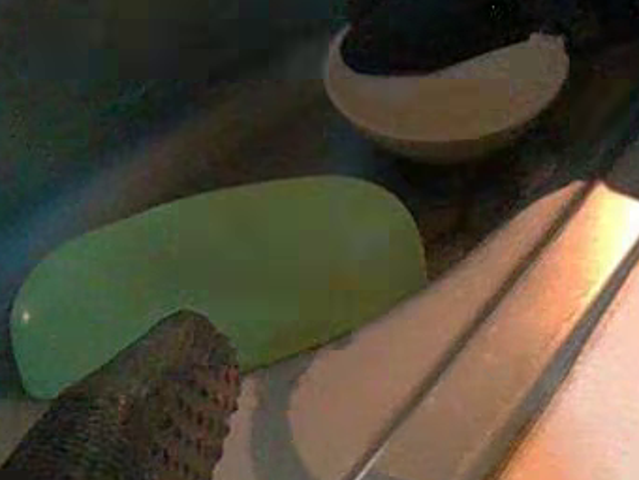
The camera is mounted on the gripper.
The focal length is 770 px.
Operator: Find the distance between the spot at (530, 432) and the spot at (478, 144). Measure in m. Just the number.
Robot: 0.328
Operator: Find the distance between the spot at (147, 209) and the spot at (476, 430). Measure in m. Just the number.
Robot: 0.373
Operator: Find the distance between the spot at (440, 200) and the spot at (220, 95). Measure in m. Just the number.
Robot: 0.184
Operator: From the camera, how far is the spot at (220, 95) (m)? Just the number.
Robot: 0.558
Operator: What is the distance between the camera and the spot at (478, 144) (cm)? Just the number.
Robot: 46.1
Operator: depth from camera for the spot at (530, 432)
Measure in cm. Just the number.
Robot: 15.2
